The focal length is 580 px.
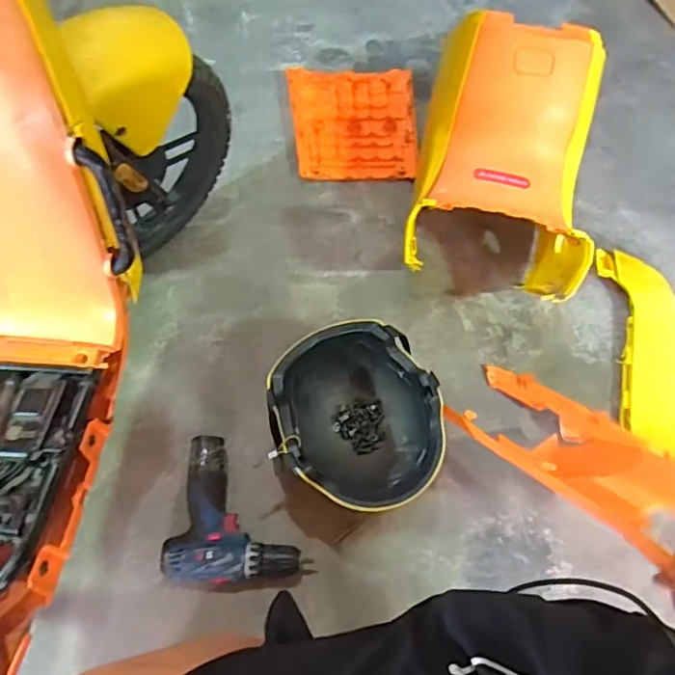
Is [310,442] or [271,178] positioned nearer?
[310,442]

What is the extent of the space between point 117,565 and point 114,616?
2.51 inches

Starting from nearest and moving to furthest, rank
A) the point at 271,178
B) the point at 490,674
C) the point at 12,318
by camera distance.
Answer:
the point at 490,674 → the point at 12,318 → the point at 271,178

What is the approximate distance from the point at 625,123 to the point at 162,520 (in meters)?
1.240

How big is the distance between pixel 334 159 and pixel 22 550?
0.876m

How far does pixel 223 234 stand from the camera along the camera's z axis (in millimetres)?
1073

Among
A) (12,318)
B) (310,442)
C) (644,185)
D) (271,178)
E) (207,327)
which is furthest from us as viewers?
(644,185)

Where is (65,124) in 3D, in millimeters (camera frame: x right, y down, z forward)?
(-248, -194, 530)

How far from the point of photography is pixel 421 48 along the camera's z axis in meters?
1.458

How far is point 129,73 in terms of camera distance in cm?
68.6

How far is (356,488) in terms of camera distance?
0.790 meters

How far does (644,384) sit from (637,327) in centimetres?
10.9

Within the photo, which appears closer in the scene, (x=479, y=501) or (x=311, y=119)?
(x=479, y=501)

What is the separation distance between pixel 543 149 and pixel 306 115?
50.6 centimetres

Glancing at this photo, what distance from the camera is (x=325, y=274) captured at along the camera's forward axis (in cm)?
105.4

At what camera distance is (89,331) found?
651 millimetres

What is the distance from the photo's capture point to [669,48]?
138.1 centimetres

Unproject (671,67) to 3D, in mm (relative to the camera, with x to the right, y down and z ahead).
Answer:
(781, -630, 1357)

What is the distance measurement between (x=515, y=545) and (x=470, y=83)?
702 mm

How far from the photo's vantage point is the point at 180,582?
785 mm

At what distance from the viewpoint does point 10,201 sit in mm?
558

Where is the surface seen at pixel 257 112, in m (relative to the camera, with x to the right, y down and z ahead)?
(-0.170, -0.480, 1.239)

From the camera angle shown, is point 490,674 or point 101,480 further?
point 101,480
